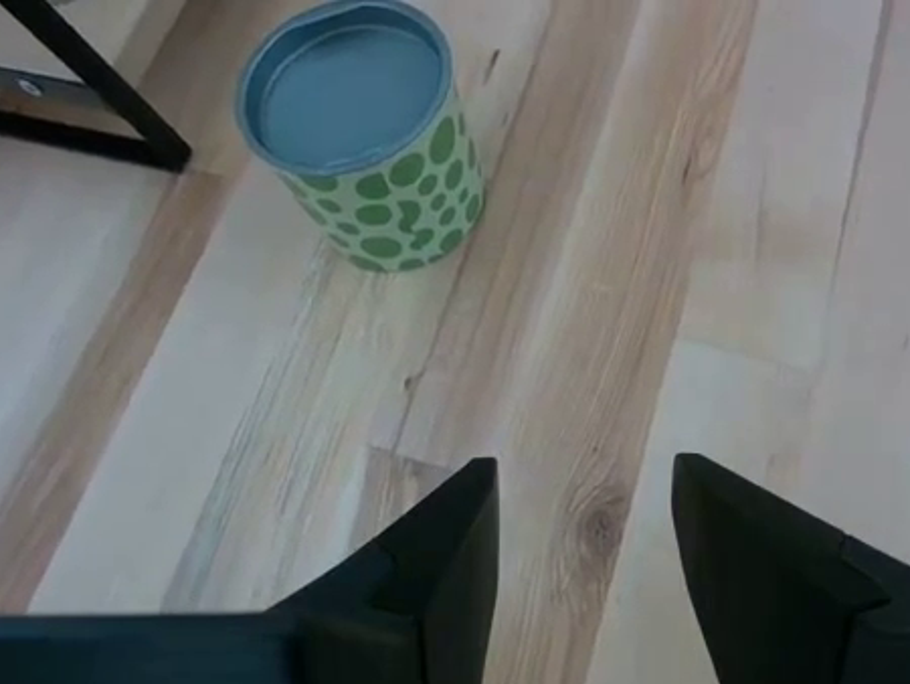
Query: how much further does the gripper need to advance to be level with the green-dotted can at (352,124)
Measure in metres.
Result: Looks like 0.11 metres.
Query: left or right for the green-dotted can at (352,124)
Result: Hmm, left.
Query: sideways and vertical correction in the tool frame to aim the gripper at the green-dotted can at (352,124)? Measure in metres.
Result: Move the gripper 0.06 metres to the left and 0.06 metres up.
